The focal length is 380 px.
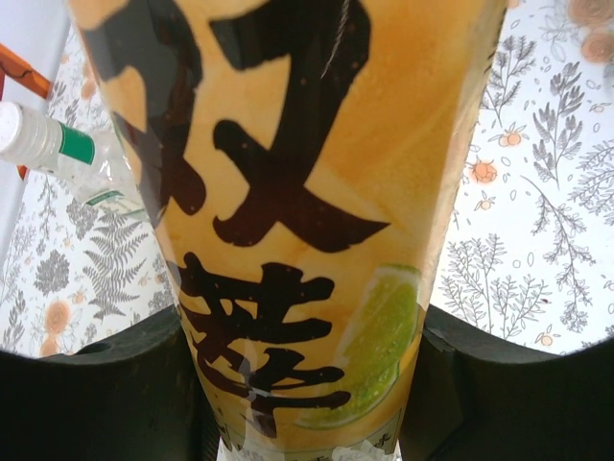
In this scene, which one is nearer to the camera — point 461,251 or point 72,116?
point 461,251

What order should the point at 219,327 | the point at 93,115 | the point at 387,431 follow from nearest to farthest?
the point at 219,327 < the point at 387,431 < the point at 93,115

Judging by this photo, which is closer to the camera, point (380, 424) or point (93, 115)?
point (380, 424)

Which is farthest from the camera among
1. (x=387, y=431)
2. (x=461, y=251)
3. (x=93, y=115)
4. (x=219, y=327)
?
(x=93, y=115)

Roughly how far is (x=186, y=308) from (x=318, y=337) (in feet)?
0.09

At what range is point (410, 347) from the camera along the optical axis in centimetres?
8.1

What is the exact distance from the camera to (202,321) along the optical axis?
7.4 cm

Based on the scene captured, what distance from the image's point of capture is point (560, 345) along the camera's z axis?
28.9cm

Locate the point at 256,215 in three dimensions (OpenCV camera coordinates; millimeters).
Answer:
(-7, -2, 57)

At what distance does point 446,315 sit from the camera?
100mm

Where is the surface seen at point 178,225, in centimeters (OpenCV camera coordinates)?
(-2.1, -0.1, 6.2)

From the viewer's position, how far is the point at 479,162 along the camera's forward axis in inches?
13.22

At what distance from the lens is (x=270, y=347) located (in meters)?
0.07

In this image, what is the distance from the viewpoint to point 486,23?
1.93 inches

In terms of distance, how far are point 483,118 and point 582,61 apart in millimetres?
91

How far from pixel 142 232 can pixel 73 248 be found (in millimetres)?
113

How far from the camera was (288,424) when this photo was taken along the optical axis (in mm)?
82

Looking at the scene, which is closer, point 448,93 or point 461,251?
point 448,93

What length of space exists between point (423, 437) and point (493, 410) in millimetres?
37

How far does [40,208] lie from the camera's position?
1.711 ft

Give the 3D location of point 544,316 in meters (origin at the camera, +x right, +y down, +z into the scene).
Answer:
(0.192, 0.068, 0.296)

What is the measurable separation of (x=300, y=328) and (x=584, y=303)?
31.3 cm

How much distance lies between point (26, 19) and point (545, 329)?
30.75 inches
